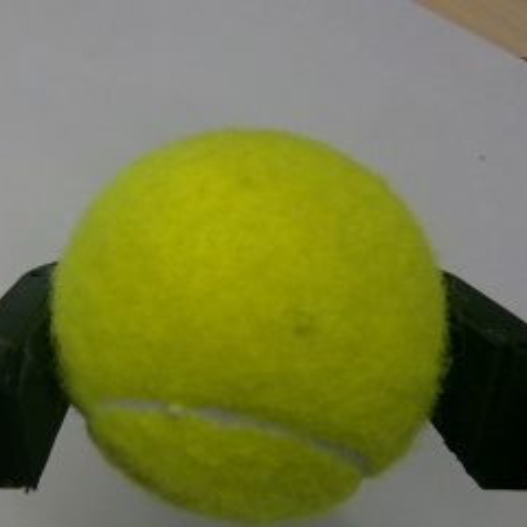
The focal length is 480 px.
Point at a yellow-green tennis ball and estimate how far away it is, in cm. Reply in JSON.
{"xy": [249, 293], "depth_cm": 6.1}
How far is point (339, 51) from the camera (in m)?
0.24
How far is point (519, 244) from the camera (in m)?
0.20
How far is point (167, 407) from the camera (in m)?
0.06
